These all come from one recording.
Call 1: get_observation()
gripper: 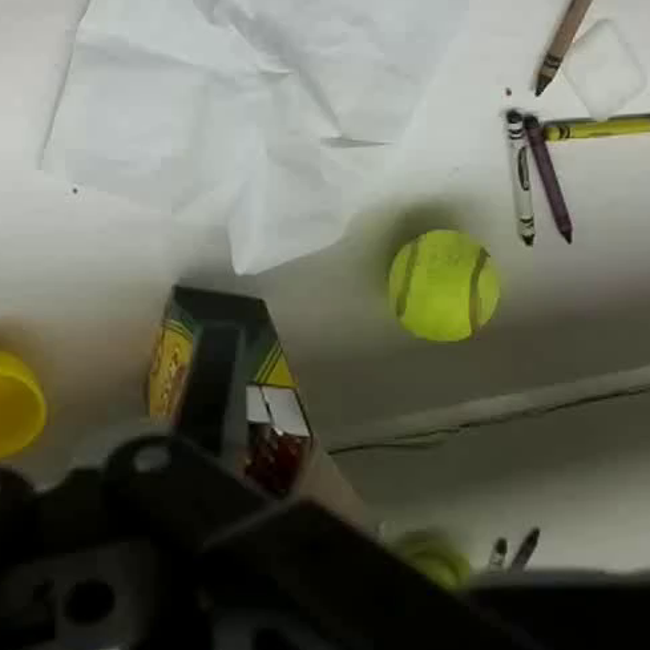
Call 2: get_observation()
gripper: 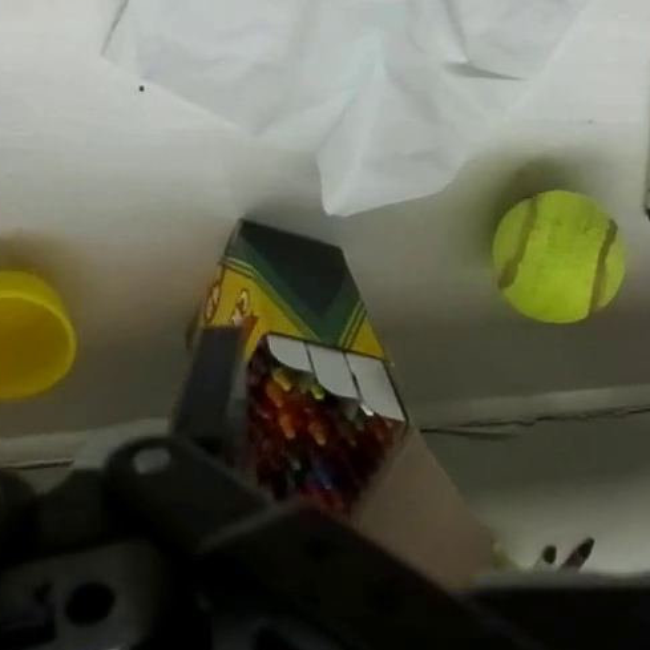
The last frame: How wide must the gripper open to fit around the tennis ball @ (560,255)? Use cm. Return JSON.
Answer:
{"result_cm": 5.9}
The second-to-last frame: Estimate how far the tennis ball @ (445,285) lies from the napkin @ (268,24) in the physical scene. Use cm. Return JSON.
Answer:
{"result_cm": 16.6}
